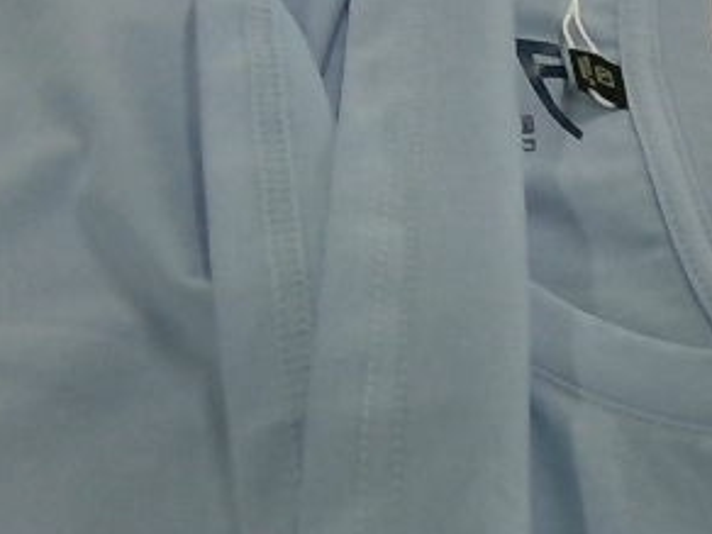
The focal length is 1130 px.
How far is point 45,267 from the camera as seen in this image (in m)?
0.276

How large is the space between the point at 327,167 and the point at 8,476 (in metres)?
0.096

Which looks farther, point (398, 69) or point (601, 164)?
point (398, 69)

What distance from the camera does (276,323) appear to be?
0.256 meters

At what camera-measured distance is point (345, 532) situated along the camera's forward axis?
23.0 cm

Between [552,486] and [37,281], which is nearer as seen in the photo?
[552,486]

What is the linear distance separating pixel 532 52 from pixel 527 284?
0.066 m

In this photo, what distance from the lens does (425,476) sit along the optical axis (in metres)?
0.232

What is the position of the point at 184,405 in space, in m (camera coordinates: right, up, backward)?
(-0.036, -0.029, -0.252)

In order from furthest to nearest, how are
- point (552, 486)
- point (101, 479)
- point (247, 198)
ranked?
point (247, 198)
point (101, 479)
point (552, 486)

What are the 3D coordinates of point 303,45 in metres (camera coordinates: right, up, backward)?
(-0.014, 0.058, -0.294)

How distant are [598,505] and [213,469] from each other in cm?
8.0

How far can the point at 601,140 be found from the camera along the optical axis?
0.864 ft

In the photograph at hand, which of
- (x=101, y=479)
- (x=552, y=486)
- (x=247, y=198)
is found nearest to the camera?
(x=552, y=486)

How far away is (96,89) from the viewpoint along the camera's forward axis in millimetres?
299

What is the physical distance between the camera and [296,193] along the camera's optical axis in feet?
0.893

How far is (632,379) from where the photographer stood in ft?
0.766

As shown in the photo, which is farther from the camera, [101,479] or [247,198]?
[247,198]

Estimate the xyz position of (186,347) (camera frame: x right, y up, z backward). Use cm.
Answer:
(-3.7, -1.7, -25.9)

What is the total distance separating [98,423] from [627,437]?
0.112m

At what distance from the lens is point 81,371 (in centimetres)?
26.0

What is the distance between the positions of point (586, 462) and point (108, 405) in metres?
0.103

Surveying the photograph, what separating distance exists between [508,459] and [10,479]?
10.3 cm
